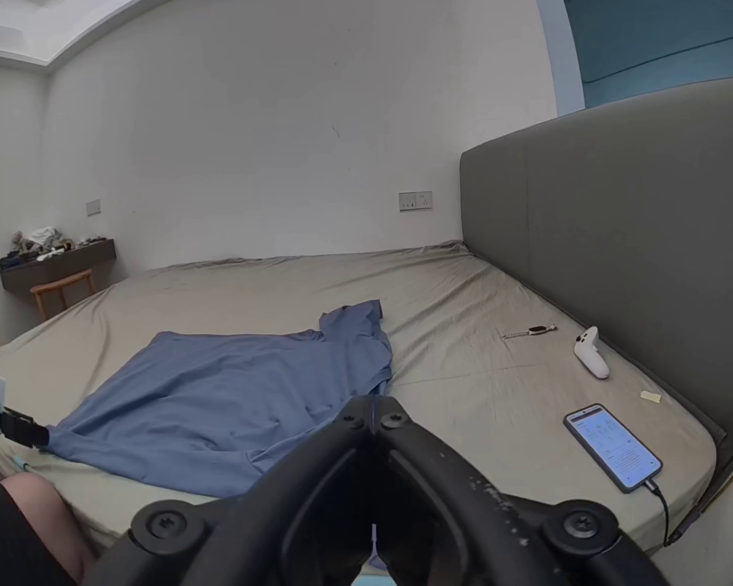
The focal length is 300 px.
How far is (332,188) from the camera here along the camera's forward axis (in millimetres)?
1487

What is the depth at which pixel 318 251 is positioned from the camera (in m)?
1.60

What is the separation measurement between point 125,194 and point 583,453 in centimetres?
235.0

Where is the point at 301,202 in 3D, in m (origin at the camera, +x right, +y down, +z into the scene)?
(-0.349, -0.475, 1.511)

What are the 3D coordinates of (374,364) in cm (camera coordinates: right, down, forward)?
(1.5, 13.6, 56.1)

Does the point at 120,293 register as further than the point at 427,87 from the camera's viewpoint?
No

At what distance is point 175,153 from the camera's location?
1.40 m

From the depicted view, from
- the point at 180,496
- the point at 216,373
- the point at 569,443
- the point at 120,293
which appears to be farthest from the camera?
the point at 120,293

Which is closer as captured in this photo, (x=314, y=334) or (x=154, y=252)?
(x=314, y=334)

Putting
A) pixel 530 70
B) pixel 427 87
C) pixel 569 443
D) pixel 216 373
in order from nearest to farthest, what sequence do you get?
pixel 569 443
pixel 216 373
pixel 530 70
pixel 427 87

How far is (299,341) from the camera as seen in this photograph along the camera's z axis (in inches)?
26.53

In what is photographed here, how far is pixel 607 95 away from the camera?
11.743 feet

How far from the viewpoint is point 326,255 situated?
1.57 m

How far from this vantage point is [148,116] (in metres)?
1.31

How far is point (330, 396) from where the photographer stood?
485mm

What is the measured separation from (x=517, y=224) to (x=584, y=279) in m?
0.35

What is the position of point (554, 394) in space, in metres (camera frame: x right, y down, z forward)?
(0.310, 0.176, 0.418)

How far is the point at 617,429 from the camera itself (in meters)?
0.30

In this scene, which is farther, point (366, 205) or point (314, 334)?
point (366, 205)

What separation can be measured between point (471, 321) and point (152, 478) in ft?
2.36

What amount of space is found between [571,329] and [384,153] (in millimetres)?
1227

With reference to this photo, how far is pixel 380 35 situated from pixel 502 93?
818 millimetres

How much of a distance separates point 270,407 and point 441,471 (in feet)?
1.51
